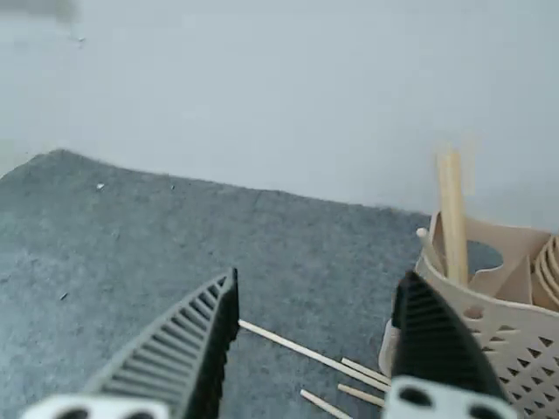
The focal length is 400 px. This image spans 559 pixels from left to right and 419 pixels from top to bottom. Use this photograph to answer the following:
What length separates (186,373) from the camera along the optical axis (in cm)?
8.0

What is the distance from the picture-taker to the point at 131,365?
81 mm

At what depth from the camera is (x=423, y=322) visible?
0.304ft

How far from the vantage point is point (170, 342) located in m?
0.087

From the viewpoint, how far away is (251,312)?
0.388 metres

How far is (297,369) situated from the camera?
1.163 ft

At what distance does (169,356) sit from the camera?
0.273 feet

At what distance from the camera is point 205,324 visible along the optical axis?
0.094m

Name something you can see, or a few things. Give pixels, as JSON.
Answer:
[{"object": "pale wall", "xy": [279, 87]}, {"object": "beige basket", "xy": [498, 341]}]
